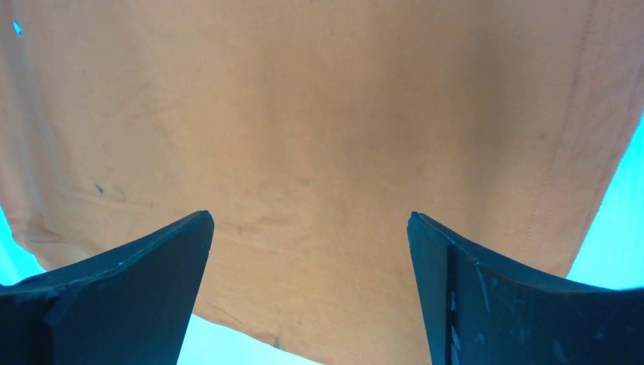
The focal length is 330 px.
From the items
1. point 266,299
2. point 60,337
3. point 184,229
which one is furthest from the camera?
point 266,299

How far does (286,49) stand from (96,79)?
193 mm

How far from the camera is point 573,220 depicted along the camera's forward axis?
0.168 metres

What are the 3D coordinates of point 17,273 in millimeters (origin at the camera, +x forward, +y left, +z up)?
(487, 454, -140)

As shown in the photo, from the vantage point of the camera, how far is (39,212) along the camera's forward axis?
0.401 meters

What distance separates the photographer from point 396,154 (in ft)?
0.642

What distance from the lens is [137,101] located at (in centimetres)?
27.2

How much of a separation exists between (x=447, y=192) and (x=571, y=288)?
13.2cm

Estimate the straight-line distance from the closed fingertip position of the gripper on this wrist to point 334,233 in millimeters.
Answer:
86

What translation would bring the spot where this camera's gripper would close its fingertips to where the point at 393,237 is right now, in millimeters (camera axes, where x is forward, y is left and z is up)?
(65, -55, -19)

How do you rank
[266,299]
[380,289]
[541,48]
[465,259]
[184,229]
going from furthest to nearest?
[266,299] → [380,289] → [541,48] → [184,229] → [465,259]

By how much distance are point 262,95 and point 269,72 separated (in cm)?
1.6

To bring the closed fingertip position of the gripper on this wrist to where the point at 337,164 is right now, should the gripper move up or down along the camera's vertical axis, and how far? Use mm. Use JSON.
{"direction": "up", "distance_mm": 28}

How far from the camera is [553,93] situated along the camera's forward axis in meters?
0.155

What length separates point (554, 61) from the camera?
5.96 inches

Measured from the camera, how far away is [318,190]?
0.226m

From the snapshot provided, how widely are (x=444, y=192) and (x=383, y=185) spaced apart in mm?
37

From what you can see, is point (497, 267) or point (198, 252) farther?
point (198, 252)

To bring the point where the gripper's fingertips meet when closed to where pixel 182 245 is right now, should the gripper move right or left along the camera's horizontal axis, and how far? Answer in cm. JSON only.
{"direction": "left", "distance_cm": 4.4}

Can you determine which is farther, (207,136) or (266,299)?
(266,299)

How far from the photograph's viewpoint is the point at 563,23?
0.146 m

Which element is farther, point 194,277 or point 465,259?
point 194,277

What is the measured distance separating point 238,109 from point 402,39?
0.393 feet

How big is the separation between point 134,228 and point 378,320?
0.833 ft

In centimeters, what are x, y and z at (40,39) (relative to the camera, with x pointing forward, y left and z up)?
(29.8, 25.7, 13.1)

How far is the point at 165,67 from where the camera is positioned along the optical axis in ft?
0.812

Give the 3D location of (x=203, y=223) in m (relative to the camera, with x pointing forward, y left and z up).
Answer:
(0.140, 0.050, -0.018)
